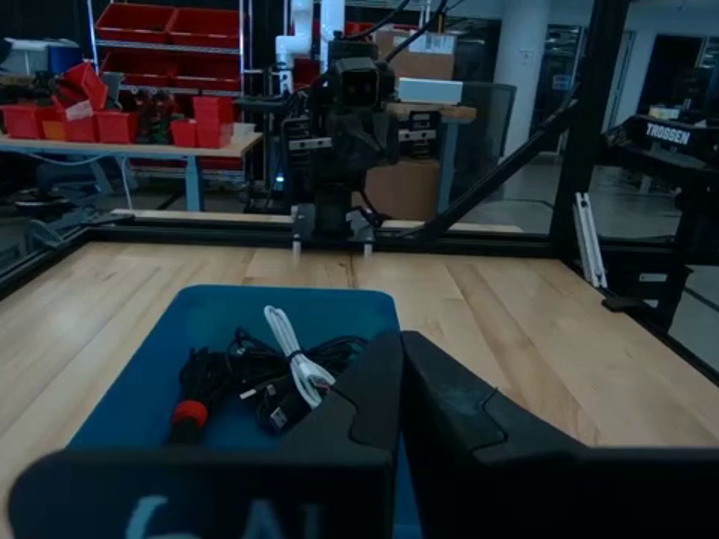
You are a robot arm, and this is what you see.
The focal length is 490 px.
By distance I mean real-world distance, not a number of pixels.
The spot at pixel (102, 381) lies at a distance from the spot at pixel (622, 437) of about 0.43 m.
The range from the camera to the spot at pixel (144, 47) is 3.88 m.
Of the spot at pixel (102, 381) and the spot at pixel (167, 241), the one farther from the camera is the spot at pixel (167, 241).
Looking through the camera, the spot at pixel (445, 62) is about 2.60 m away.
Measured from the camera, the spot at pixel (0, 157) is 3.43 m away.
